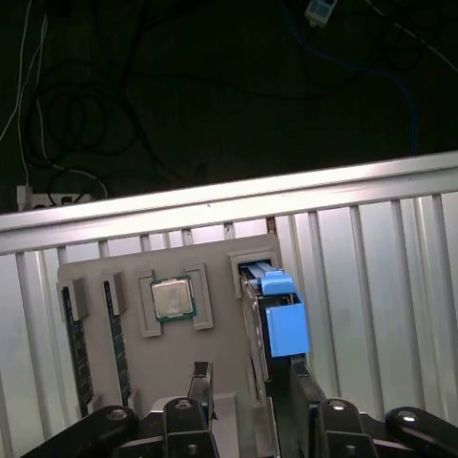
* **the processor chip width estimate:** 1.3 in
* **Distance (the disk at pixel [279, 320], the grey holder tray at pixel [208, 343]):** 6.6 in
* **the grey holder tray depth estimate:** 13.7 in
